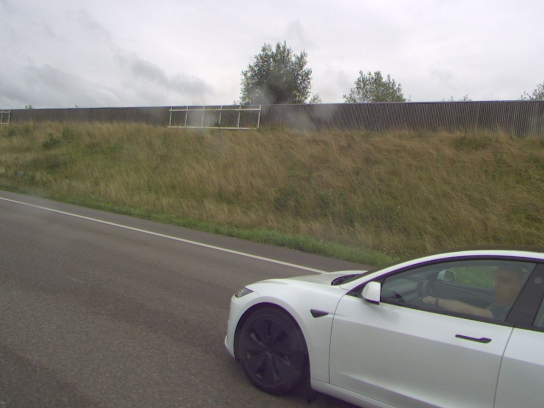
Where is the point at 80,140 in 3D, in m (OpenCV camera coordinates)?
(-18.01, -5.81, 42.16)

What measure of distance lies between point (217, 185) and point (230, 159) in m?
2.76

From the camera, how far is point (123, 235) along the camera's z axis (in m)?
12.7

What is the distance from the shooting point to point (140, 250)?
1021 centimetres

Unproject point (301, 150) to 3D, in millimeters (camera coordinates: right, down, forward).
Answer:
(1836, -3125, 25461)

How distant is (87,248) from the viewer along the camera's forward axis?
9470 mm

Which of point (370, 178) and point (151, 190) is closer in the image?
point (370, 178)

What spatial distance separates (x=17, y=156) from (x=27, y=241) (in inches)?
1439

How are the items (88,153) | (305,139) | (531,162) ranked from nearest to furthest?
(531,162) < (305,139) < (88,153)

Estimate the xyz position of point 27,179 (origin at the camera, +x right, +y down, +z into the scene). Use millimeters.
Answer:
(-18505, -1807, 34447)

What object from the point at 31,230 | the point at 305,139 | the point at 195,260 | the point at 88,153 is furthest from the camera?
the point at 88,153

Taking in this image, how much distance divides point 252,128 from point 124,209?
1082 cm

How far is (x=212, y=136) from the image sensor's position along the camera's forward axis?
105 ft

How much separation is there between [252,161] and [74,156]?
19.3m

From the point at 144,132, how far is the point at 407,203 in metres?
26.3

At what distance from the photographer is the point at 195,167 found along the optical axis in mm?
27403

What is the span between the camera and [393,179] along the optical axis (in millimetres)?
20094

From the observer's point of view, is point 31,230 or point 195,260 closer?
point 195,260

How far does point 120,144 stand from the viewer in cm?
3700

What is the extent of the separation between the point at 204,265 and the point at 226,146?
21.1 meters

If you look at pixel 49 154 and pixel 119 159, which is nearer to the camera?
pixel 119 159

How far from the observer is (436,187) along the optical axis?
1854cm

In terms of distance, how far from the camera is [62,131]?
149ft
